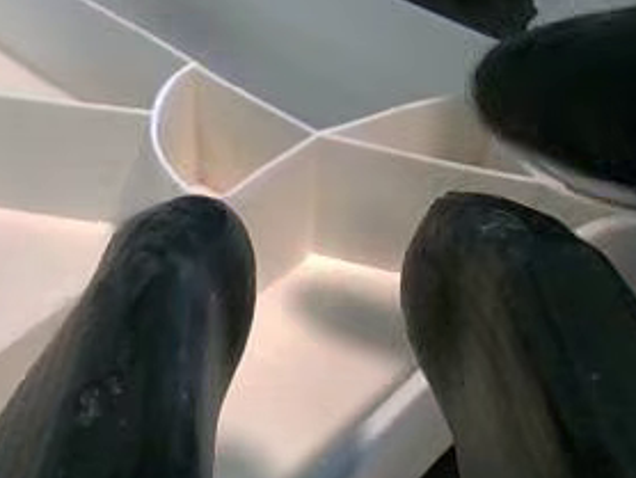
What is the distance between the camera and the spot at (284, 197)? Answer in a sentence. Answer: From where the picture was taken, the spot at (284, 197) is about 16.0 cm away.
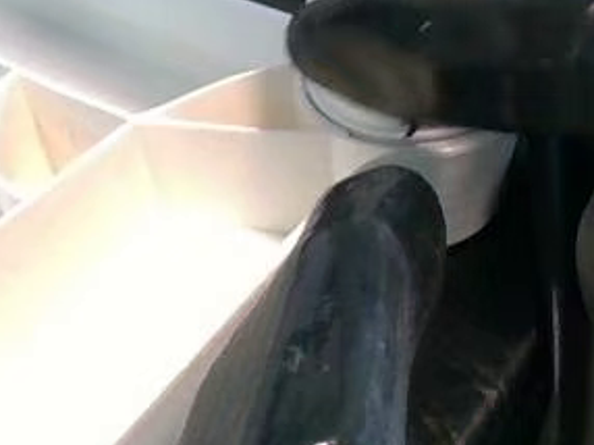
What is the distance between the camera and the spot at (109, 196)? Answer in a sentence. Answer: From where the picture was taken, the spot at (109, 196) is about 15.0 cm away.
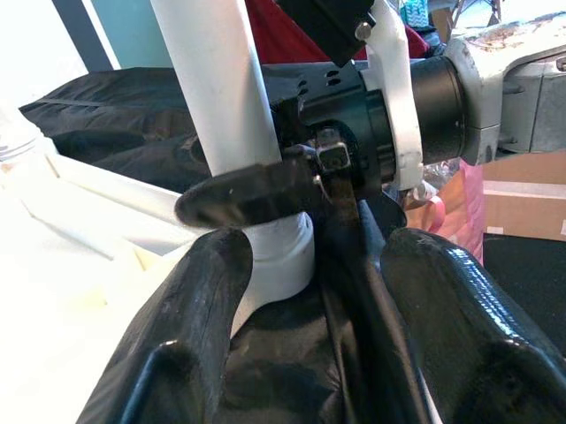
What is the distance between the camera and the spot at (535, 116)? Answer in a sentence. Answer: From where the picture was taken, the spot at (535, 116) is about 14.3 cm away.
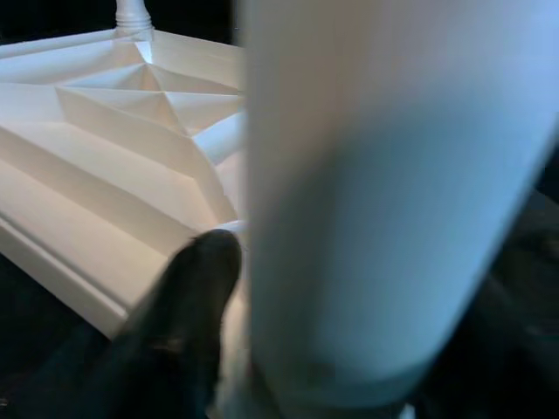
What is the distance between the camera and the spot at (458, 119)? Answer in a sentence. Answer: From where the picture was taken, the spot at (458, 119) is about 4.8 cm away.
